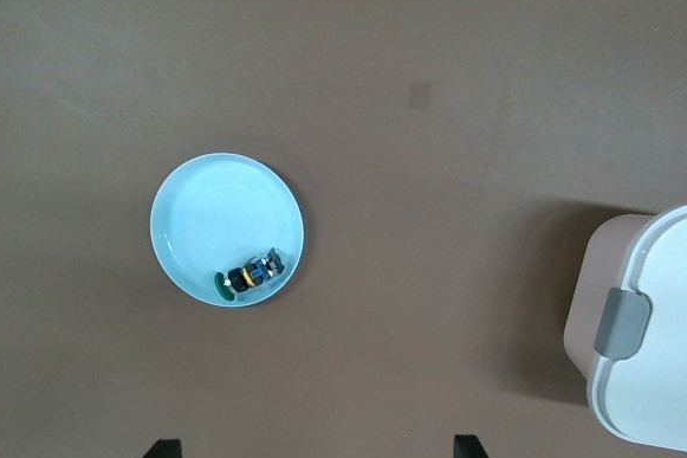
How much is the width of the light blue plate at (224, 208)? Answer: 7.3 inches, roughly.
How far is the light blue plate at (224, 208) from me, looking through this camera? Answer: About 21.8 inches.
